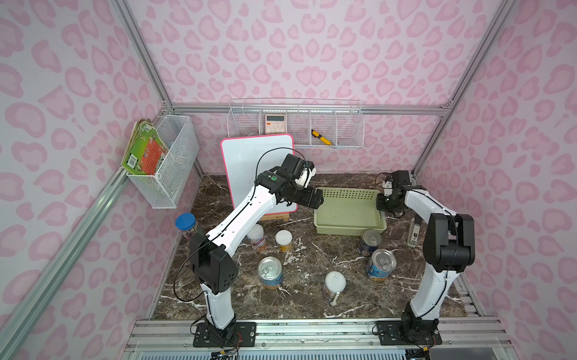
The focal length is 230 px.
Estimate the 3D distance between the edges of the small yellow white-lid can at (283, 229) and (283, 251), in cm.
8.9
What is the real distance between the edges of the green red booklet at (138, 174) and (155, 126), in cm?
17.3
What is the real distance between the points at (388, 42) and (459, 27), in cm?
23.2
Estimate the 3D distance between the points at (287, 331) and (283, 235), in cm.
33.5
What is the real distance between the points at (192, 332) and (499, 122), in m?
1.246
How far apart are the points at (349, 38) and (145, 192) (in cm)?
88.7
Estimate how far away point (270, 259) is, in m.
0.806
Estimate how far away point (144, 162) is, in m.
0.733
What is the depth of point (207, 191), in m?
1.161
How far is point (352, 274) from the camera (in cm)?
87.7
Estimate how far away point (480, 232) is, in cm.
85.1
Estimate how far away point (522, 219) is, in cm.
69.7
